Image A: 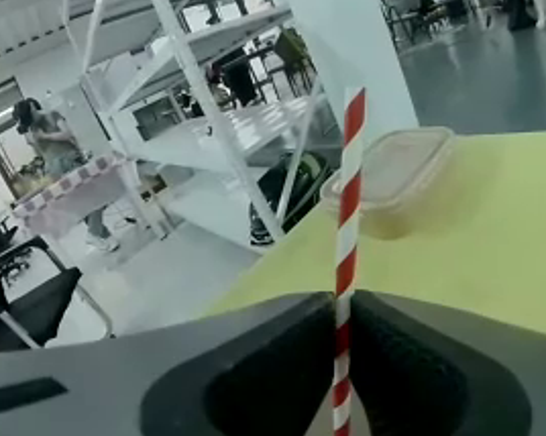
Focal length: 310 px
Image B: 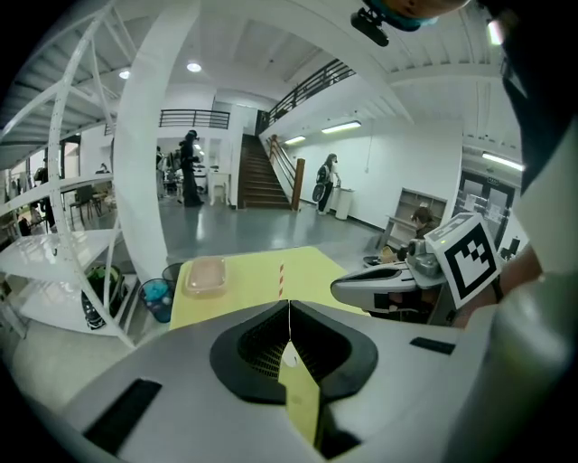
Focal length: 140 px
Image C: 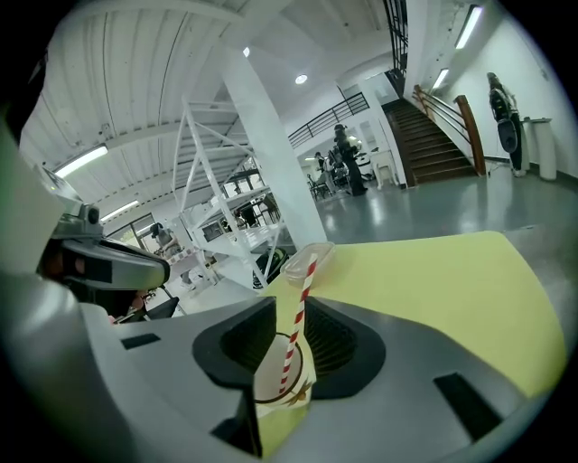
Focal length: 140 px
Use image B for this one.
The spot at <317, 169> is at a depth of one hundred sixty-three inches.
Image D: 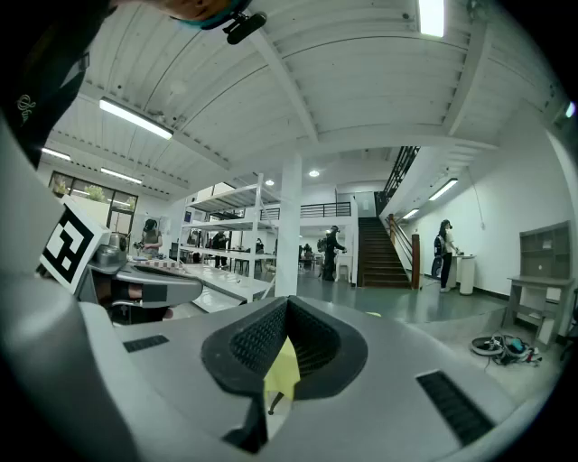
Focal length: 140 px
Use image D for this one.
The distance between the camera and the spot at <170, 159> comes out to ninety-five inches.
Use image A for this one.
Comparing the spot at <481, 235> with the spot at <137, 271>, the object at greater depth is the spot at <137, 271>.
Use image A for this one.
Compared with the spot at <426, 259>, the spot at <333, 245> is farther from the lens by three inches.
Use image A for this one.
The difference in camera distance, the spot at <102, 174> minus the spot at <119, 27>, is twenty inches.
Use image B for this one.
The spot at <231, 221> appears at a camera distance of eighty-four inches.
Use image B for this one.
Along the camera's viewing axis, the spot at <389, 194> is ninety-six inches out.
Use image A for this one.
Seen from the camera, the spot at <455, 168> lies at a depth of thirteen inches.
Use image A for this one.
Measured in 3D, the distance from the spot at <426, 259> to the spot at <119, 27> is eighty-three inches.
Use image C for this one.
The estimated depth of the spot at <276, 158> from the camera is forty-one inches.
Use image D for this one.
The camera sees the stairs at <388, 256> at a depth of one hundred forty-four inches.
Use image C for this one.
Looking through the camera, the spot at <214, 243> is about eighty-four inches away.
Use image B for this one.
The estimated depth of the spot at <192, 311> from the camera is eleven inches.
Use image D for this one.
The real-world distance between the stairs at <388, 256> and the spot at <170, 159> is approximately two hundred fifty-four inches.
